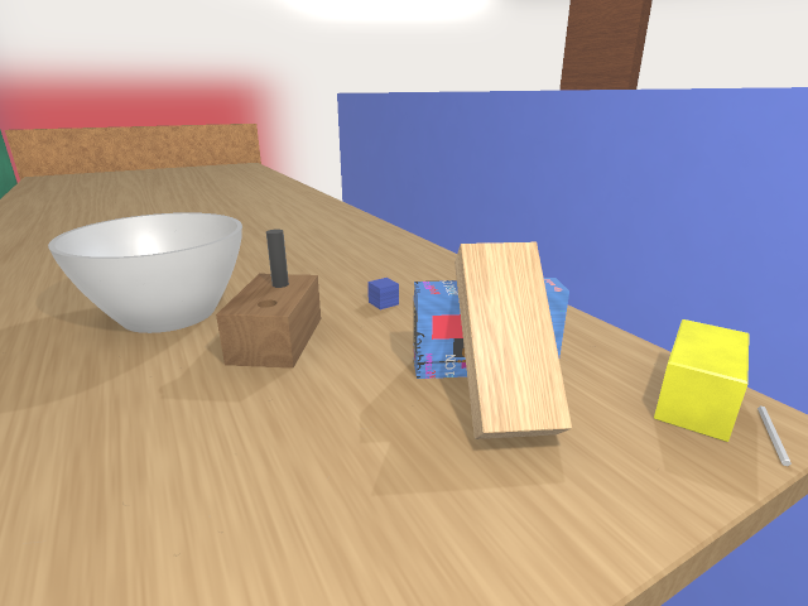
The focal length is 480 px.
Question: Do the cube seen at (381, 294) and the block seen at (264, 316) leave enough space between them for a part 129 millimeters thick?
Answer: No

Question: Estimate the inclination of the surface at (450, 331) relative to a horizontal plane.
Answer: About 90°

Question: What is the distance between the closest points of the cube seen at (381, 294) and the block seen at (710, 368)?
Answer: About 273 millimeters

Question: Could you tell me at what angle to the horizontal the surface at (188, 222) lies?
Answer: About 78°

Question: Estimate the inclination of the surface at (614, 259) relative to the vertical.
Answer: About 0°

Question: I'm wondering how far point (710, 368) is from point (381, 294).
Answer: About 310 millimeters

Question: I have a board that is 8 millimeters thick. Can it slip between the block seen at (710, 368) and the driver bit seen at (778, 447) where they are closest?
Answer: Yes

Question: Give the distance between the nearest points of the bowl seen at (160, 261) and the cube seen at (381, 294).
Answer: About 141 millimeters

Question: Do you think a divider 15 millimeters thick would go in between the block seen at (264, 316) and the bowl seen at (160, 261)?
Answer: Yes

